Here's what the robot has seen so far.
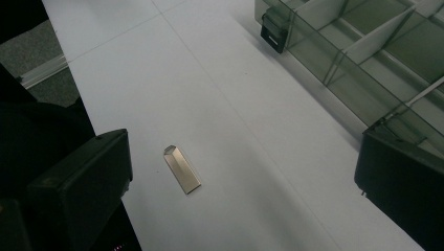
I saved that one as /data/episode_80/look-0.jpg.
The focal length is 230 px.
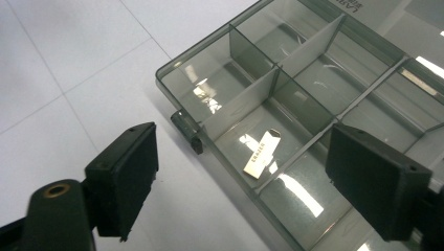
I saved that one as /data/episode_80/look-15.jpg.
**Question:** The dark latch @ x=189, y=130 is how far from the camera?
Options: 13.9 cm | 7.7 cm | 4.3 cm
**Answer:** 13.9 cm

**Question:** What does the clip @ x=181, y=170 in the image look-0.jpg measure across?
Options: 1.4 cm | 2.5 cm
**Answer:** 1.4 cm

